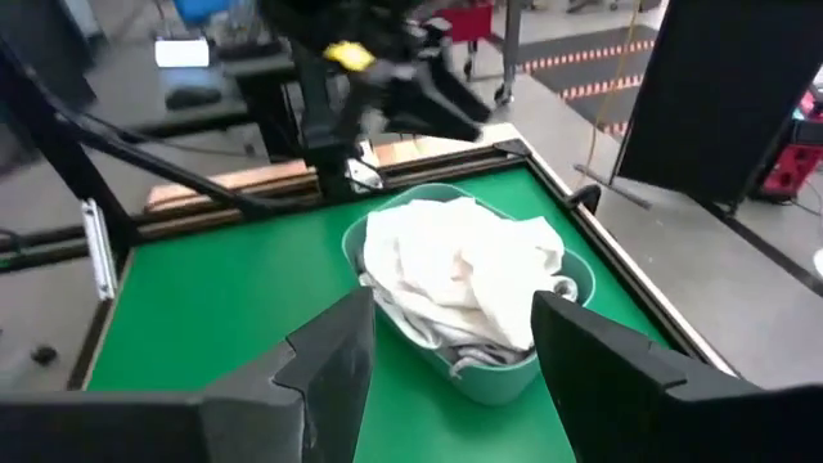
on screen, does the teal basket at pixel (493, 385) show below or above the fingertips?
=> below
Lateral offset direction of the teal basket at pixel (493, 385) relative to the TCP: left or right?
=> right
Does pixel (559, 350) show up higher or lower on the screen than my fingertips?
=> lower
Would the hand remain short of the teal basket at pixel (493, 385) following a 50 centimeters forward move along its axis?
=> no
